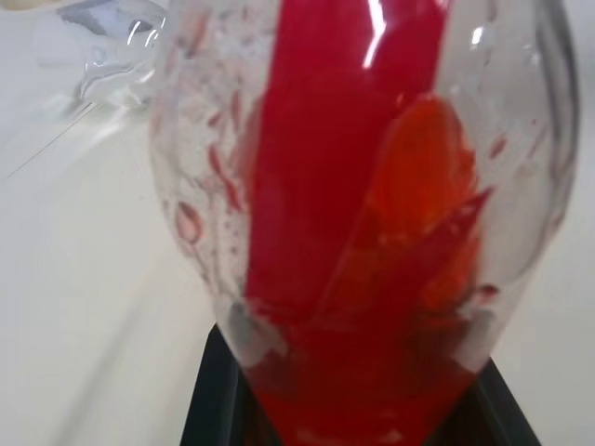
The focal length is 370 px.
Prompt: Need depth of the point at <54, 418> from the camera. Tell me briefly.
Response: The depth of the point at <54, 418> is 129 mm.

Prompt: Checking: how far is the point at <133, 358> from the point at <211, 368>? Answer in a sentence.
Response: The point at <211, 368> lies at a distance from the point at <133, 358> of about 91 mm.

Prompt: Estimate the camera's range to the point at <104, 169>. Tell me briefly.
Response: The depth of the point at <104, 169> is 227 mm.

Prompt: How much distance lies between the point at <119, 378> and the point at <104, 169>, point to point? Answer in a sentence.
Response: The estimated distance from the point at <104, 169> to the point at <119, 378> is 140 mm.

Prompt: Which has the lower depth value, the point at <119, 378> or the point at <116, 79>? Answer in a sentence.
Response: In the depth comparison of the point at <119, 378> and the point at <116, 79>, the closer one is the point at <119, 378>.

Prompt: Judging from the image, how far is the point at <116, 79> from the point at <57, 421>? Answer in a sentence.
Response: The vector from the point at <116, 79> to the point at <57, 421> has a length of 217 mm.

